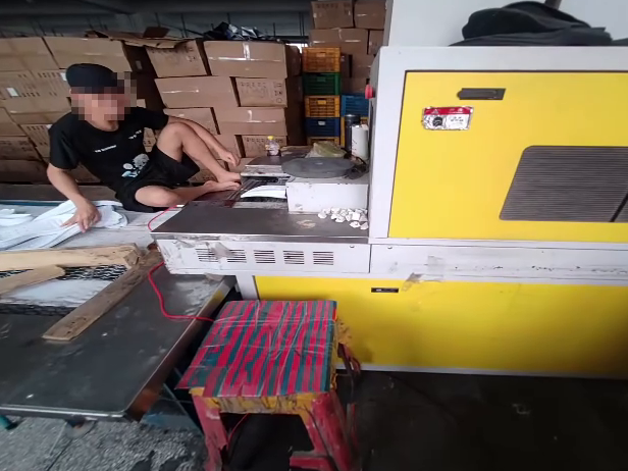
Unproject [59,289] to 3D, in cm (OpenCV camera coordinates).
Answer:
(-79.1, 21.7, 111.6)

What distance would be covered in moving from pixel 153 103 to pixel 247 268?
2.802 metres

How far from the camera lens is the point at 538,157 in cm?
64.3

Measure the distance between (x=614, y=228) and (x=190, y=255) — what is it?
1.163 meters

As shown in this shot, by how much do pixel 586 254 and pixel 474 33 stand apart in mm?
792

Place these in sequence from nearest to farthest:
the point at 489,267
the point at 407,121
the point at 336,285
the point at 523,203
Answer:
1. the point at 407,121
2. the point at 523,203
3. the point at 489,267
4. the point at 336,285

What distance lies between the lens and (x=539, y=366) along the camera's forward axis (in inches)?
48.91

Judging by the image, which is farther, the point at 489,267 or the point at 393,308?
the point at 393,308

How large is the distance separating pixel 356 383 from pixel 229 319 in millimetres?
789

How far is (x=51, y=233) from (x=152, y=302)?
2.478 ft

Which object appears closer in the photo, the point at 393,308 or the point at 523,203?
the point at 523,203

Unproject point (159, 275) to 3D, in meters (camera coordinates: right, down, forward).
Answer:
(-0.511, 0.173, 1.149)

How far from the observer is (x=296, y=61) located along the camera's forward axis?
9.777 feet

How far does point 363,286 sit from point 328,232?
27.3cm

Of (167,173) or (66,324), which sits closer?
(66,324)

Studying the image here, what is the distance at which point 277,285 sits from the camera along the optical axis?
1.054m

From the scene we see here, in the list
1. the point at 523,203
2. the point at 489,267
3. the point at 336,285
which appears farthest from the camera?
the point at 336,285

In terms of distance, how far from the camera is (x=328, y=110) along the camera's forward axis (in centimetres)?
342.5

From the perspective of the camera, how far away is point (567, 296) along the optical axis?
0.942 meters

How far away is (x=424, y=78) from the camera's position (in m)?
0.565

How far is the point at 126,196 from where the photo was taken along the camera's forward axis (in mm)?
1659

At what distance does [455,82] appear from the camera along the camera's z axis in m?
0.560

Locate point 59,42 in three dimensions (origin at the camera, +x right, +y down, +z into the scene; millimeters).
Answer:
(-1941, -1967, 2514)
